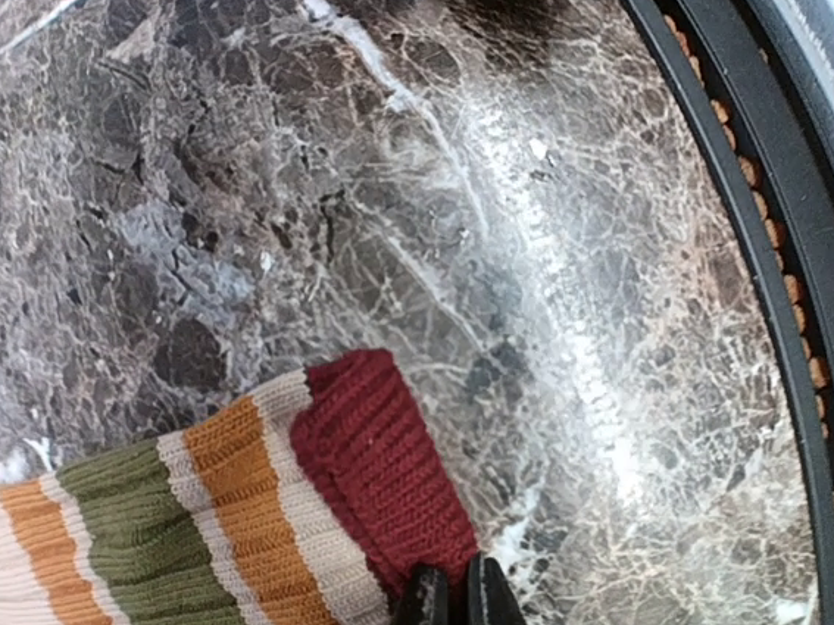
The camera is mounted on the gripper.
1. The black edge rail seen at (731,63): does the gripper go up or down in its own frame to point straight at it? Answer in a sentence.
In the gripper's own frame, the vertical direction toward the black edge rail seen at (731,63) is up.
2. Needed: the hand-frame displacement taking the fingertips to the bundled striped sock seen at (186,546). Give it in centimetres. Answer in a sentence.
To bring the fingertips to the bundled striped sock seen at (186,546), the gripper must move 5.8 cm to the left, 0.4 cm up and 0.0 cm back.
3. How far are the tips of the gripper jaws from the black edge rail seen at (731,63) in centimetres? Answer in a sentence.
From the end effector fingertips to the black edge rail seen at (731,63) it is 14.7 cm.
